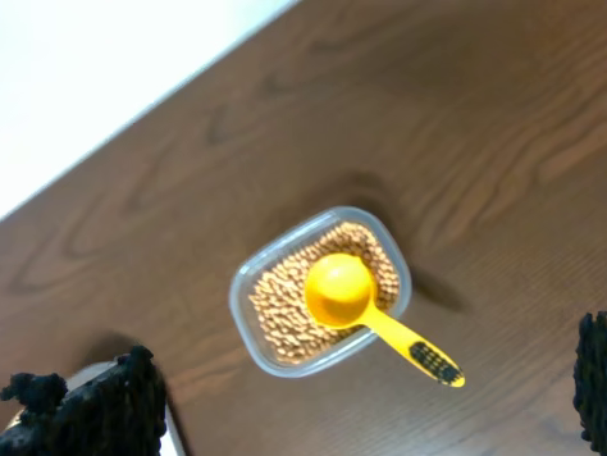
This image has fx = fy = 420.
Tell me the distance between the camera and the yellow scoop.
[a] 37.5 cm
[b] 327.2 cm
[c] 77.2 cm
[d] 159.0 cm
[a]
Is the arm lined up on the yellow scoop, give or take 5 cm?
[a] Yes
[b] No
[b]
